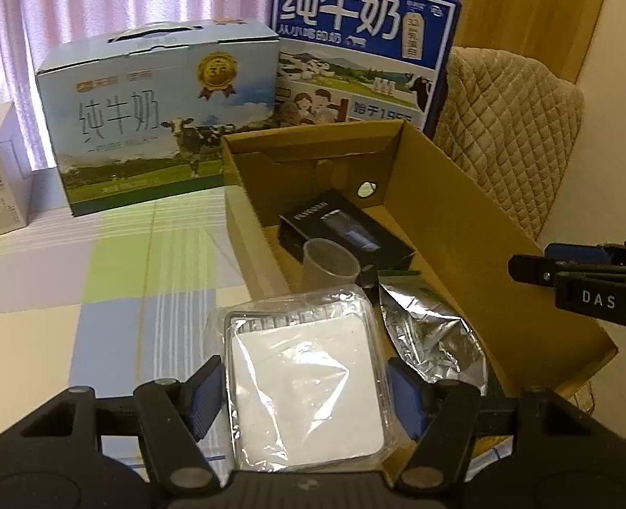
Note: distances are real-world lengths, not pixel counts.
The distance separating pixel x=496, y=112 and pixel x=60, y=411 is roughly 718mm.
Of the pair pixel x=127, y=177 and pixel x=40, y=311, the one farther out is pixel x=127, y=177.
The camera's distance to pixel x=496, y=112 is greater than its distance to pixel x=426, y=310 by 263mm.
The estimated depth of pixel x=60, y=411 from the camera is 74mm.
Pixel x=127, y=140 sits 411mm from the camera.
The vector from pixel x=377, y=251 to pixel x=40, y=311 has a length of 360mm.
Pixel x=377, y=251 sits 391mm from the camera.
